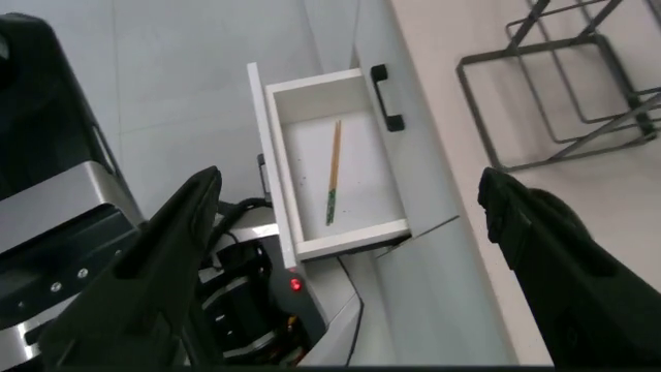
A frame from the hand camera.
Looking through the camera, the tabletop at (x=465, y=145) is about 31.2cm away.
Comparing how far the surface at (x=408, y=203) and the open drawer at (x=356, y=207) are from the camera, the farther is the open drawer at (x=356, y=207).
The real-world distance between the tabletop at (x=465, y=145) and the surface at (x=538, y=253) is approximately 23.9cm.
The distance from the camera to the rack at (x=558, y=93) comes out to 32.6cm.
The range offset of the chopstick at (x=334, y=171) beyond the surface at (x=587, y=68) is 40.3cm.
